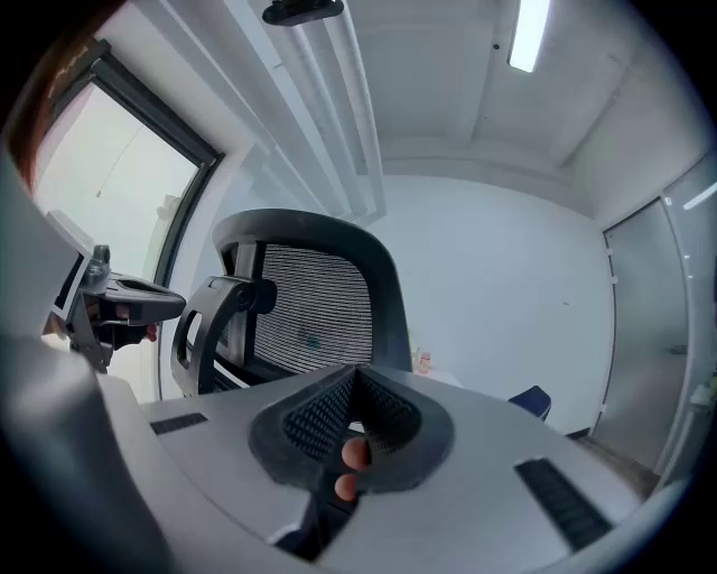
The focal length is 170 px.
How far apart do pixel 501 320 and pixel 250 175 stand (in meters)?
1.76

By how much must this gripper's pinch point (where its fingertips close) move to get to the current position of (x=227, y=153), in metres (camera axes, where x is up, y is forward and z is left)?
(0.698, 0.470, 0.638)

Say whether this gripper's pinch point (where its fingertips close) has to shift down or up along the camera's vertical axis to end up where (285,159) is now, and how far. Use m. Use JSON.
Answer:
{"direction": "up", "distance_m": 0.774}

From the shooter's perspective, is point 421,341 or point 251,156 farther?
point 421,341

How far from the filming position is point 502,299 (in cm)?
106.1

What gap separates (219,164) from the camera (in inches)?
22.54

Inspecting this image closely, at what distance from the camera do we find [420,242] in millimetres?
1281

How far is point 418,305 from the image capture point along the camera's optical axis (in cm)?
119.6

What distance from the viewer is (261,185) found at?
726mm

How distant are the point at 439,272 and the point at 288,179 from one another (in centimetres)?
121.3

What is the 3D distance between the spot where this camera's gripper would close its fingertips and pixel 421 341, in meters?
1.19

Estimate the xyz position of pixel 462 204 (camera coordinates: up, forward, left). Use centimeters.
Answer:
(69.4, 125.8, -88.8)

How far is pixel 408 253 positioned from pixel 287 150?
107.9cm

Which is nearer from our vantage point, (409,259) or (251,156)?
(251,156)

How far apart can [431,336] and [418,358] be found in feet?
0.60

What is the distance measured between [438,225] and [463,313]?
716 mm

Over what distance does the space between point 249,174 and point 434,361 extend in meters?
1.53

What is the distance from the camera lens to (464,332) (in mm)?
1089

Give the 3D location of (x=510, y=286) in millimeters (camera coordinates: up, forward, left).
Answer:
(-14, 1061, -1170)

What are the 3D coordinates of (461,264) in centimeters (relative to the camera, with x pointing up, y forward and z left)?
(15.9, 118.5, -78.0)

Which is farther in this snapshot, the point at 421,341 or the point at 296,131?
the point at 421,341

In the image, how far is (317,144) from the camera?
759mm

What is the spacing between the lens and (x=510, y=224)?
113.2 cm

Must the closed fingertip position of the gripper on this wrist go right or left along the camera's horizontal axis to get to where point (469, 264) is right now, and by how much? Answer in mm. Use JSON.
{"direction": "right", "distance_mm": 859}

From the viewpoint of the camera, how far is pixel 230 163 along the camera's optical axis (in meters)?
0.55
